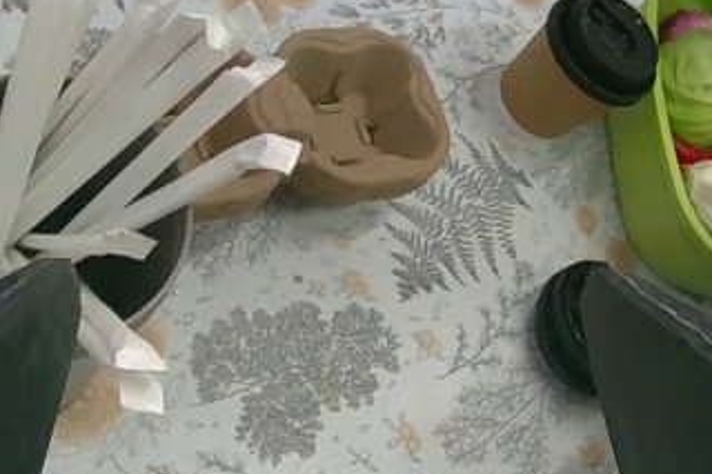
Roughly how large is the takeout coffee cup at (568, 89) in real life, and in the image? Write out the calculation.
Real size ≈ 11.1 cm
Opposite edges: (535, 135), (631, 7)
Size in the image = √((631 - 535)² + (135 - 7)²) = 160 px
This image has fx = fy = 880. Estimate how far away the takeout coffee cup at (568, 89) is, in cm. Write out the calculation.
Distance from the camera = focal length · real size / size in the image = 880 · 11.1 / 160 = 61.0 cm
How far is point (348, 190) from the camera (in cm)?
49.3
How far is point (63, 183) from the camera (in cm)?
35.2
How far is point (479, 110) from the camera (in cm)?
65.1
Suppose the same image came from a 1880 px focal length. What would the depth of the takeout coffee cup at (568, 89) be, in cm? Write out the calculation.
Distance from the camera = focal length · real size / size in the image = 1880 · 11.1 / 160 = 130.4 cm
